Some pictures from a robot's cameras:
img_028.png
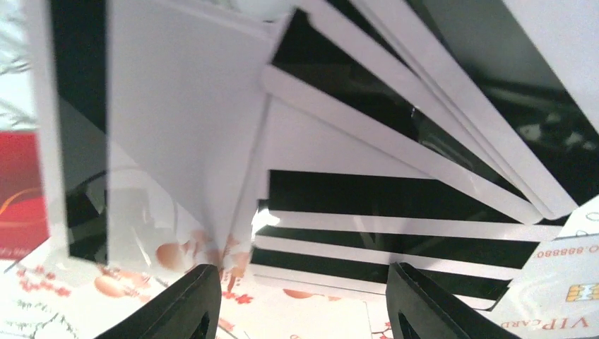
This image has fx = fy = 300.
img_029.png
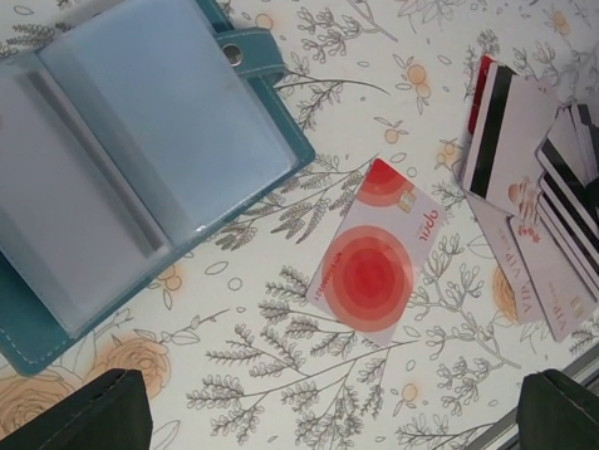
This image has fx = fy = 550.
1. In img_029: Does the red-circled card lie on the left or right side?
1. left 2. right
2
